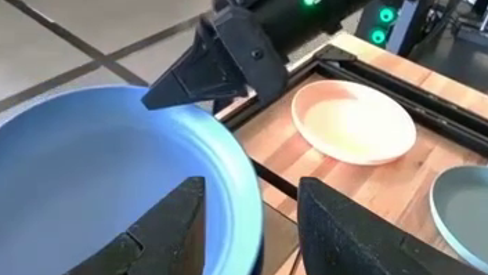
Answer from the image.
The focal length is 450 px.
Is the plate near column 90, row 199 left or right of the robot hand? left
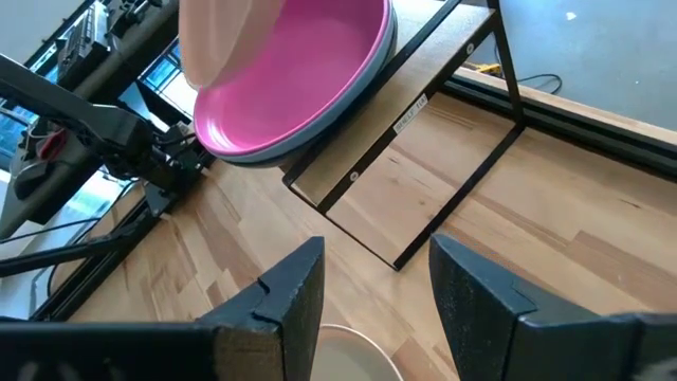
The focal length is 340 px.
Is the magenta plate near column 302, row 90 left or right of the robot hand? left
